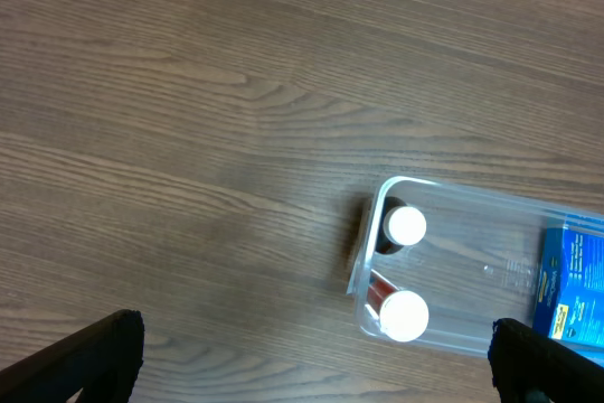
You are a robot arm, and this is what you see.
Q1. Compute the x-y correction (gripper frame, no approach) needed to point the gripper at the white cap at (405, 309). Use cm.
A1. The in-plane displacement from the gripper axis to the white cap at (405, 309) amounts to 6.1 cm right and 10.1 cm down.

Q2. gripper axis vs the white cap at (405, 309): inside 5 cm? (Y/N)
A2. N

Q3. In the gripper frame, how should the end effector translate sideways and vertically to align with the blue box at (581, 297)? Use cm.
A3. The in-plane displacement from the gripper axis to the blue box at (581, 297) amounts to 26.7 cm right and 17.2 cm down.

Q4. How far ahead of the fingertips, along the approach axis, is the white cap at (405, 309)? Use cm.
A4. Along where the gripper points, the separation between its tips and the white cap at (405, 309) is 11.8 cm.

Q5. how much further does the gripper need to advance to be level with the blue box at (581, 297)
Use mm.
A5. The approach-axis offset between the TCP and the blue box at (581, 297) is 213 mm.

